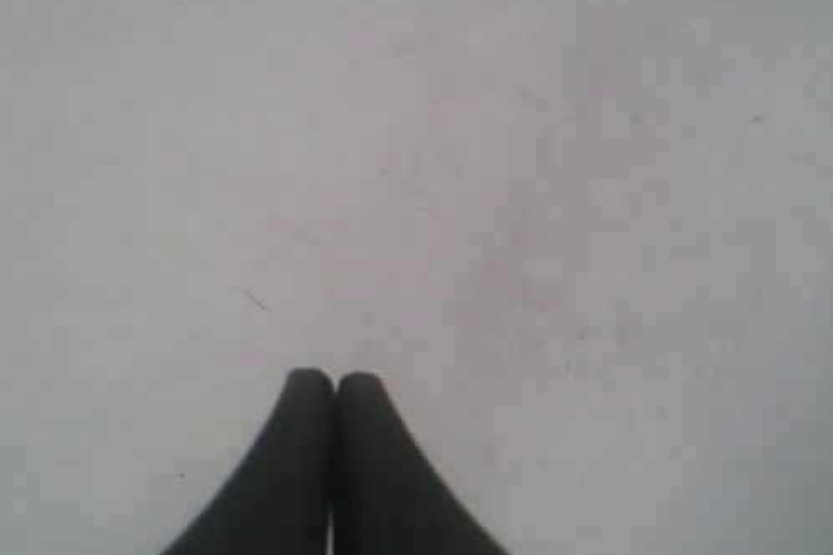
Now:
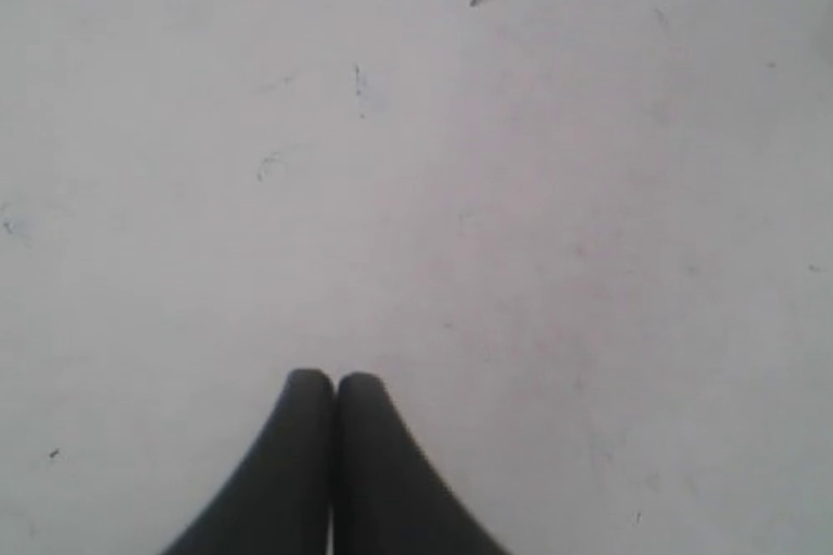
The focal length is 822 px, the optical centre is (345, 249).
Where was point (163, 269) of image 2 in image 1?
[65, 107]
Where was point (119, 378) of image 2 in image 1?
[20, 224]
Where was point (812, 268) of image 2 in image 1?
[743, 133]
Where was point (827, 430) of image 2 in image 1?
[742, 296]
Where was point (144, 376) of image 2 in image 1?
[47, 223]
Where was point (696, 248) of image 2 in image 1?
[631, 107]
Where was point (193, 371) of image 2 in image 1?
[101, 220]
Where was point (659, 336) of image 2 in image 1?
[588, 198]
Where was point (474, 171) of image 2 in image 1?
[407, 14]
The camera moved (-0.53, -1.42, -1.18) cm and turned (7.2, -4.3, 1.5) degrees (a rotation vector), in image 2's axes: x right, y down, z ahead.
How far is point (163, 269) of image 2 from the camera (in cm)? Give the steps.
Same point in image 1: (65, 107)
Lens distortion: small
Corrected for the turn = (65, 107) rotated by (-7.2, 4.3, -1.5) degrees = (133, 220)
Shift in y = 220 − 269 = -49 px
Pixels from centre = 220 − 249 = -29 px
Depth = (focal length × move down − pixels from centre × move ahead) / shift = (822 × (-1.42) − (-29) × (-1.18)) / (-49) = (-1167.24 − 34.22) / (-49) = -1201.46 / (-49) = 24.5 cm
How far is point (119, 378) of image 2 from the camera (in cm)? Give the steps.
Same point in image 1: (20, 224)
Lens distortion: small
Corrected for the turn = (20, 224) rotated by (-7.2, 4.3, -1.5) degrees = (89, 334)
Shift in y = 334 − 378 = -44 px
Pixels from centre = 334 − 249 = 85 px
Depth = (focal length × move down − pixels from centre × move ahead) / shift = (822 × (-1.42) − 85 × (-1.18)) / (-44) = (-1167.24 − (-100.3)) / (-44) = -1066.94 / (-44) = 24.2 cm
